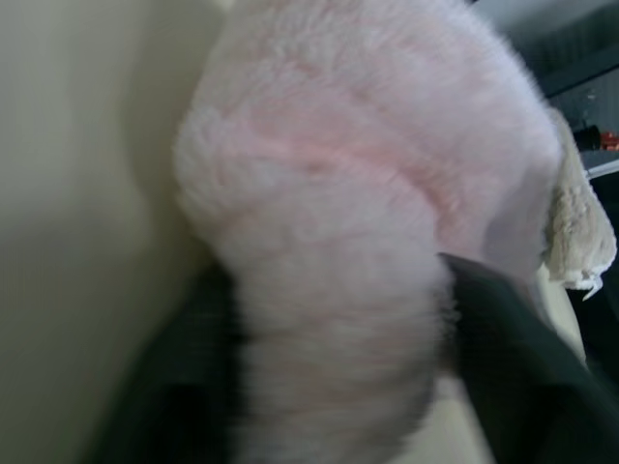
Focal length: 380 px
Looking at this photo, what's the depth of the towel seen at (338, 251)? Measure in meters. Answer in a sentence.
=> The estimated depth of the towel seen at (338, 251) from the camera is 0.069 m.
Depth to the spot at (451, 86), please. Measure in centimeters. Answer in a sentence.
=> The range from the camera to the spot at (451, 86) is 9.2 cm.
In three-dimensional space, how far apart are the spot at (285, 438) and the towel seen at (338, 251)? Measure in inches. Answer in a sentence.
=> The Euclidean distance from the spot at (285, 438) to the towel seen at (338, 251) measures 1.4 in.
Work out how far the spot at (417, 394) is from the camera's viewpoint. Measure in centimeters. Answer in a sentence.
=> Relative to the camera, the spot at (417, 394) sits at a depth of 7.1 cm.
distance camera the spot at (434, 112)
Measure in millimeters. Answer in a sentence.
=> The spot at (434, 112) has a depth from the camera of 90 mm.
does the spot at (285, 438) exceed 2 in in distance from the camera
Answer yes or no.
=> yes
